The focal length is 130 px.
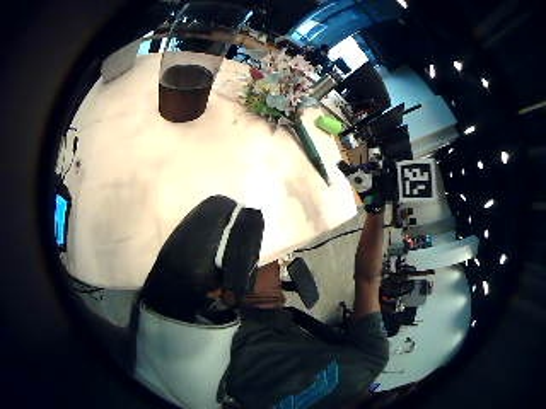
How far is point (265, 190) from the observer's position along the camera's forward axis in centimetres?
30.9

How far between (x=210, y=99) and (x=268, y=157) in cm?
22.4

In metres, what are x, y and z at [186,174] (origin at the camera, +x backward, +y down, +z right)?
(-0.215, -0.005, -0.188)

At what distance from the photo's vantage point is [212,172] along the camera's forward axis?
0.811 ft

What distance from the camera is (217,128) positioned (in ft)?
0.900

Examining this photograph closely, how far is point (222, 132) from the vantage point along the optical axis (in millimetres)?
280

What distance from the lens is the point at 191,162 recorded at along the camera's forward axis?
226mm

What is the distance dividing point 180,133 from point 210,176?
120mm

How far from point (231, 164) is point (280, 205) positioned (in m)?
0.152

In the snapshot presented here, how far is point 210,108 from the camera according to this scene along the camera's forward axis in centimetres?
27.5

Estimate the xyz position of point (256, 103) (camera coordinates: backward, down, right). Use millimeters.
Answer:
(-318, -199, -74)

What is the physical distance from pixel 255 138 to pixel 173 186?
221 mm

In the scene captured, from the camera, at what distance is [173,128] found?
0.212 metres

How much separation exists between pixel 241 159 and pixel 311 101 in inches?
9.80

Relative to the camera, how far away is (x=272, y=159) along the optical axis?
1.123ft

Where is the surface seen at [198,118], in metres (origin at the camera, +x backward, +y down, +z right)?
(-0.253, -0.138, -0.200)

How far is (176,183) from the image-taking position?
0.200 metres

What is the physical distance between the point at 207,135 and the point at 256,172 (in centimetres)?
14.4
